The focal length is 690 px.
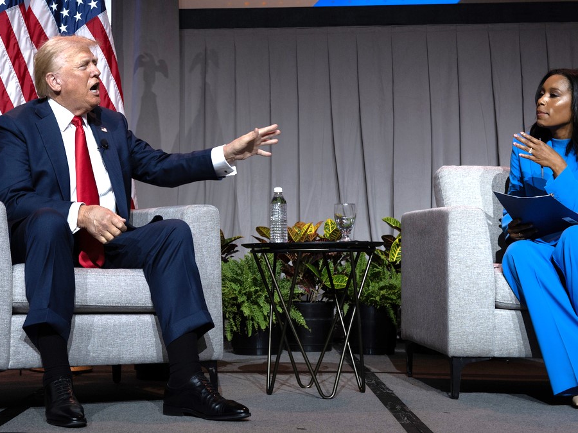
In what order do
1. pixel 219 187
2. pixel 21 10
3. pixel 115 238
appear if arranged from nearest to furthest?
pixel 115 238 < pixel 21 10 < pixel 219 187

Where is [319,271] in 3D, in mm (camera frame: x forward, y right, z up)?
(3858, 170, -304)

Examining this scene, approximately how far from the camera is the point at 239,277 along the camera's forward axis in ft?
12.0

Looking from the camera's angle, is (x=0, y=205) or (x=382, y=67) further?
(x=382, y=67)

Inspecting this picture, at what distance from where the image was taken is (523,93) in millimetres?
5259

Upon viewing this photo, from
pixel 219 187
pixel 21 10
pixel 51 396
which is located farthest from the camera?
pixel 219 187

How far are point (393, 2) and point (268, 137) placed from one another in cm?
326

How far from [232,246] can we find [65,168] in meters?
2.09

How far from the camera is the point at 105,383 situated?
2646 mm

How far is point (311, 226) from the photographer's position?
4.21 meters

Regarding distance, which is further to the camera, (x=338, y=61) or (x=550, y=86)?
(x=338, y=61)

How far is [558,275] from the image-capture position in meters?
2.22

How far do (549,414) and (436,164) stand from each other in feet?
11.2

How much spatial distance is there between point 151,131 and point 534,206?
347 cm

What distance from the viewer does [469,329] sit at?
2213 millimetres

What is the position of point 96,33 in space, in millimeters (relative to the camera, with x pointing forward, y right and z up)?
(3821, -1052, 1002)

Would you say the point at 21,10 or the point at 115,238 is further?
the point at 21,10

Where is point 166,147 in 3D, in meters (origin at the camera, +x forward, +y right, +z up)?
(5.09, -0.89, 0.50)

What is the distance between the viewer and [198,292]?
2040 mm

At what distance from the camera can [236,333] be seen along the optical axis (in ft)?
12.3

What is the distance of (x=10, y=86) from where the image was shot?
3.60 metres

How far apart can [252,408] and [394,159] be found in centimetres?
345

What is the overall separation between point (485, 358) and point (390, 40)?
354 centimetres
